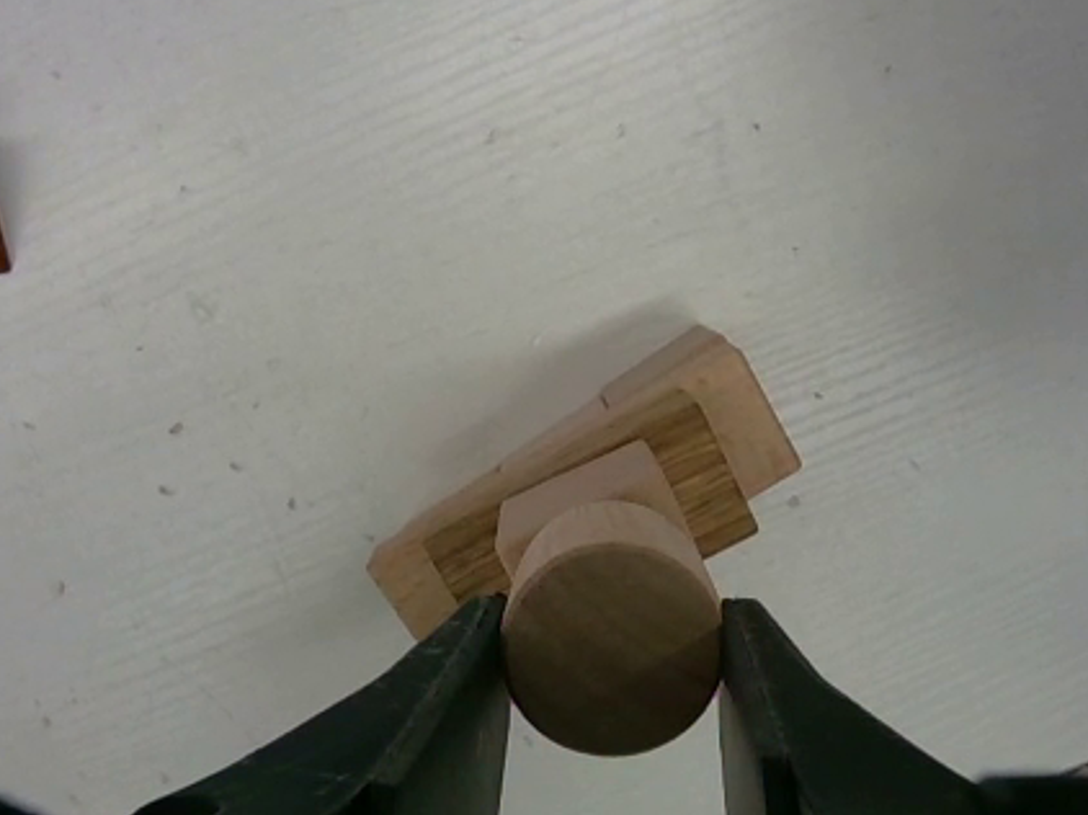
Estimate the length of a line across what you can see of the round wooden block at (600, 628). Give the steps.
True span ≈ 2.7 cm
Edges: (504, 628), (718, 628)
Apparent span = 718 − 504 = 214 px
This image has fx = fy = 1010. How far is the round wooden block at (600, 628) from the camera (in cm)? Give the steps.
Depth = focal length × true span ÷ apparent span = 1010 × 2.7 ÷ 214 = 12.7 cm
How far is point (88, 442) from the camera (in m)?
0.237
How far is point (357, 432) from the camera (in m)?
0.243
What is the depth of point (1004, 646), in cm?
27.7
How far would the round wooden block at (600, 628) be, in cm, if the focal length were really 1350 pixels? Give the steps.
Depth = focal length × true span ÷ apparent span = 1350 × 2.7 ÷ 214 = 17.0 cm
